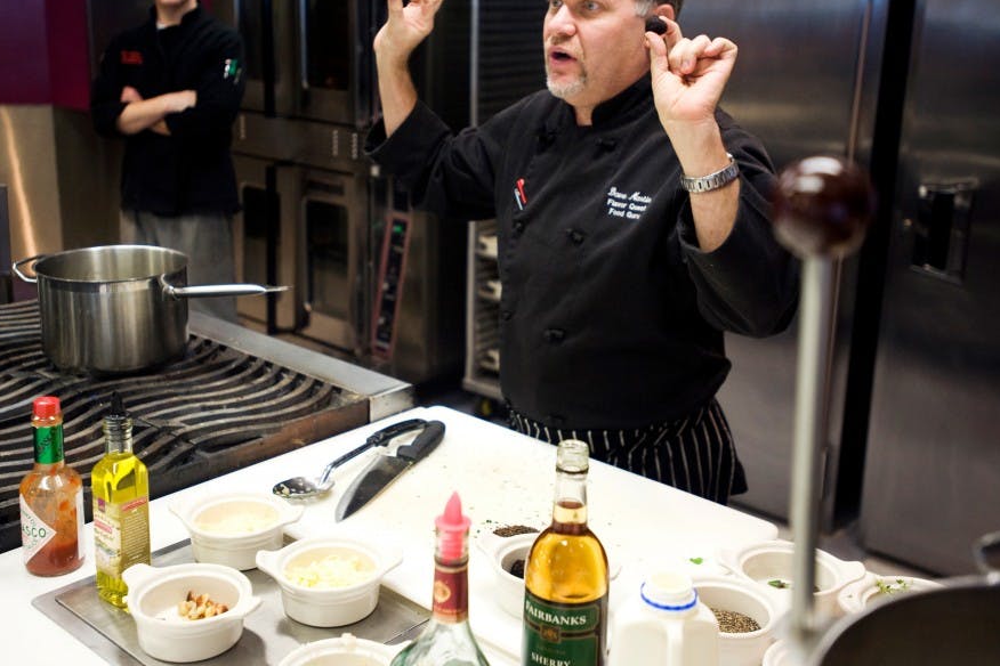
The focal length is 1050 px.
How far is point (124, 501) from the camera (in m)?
1.242
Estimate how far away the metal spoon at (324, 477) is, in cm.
153.7
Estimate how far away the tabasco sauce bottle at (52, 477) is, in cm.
129.7
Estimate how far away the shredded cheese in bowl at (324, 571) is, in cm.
123.9
